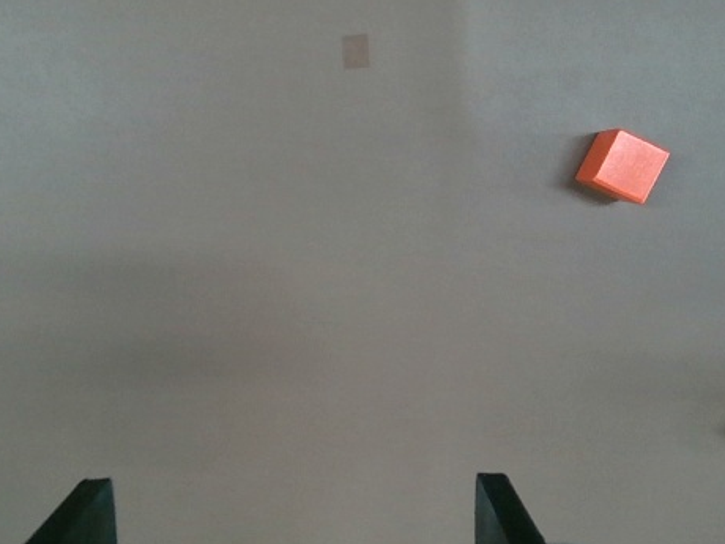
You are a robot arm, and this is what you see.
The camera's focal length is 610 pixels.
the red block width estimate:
2.4 in
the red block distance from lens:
20.4 in
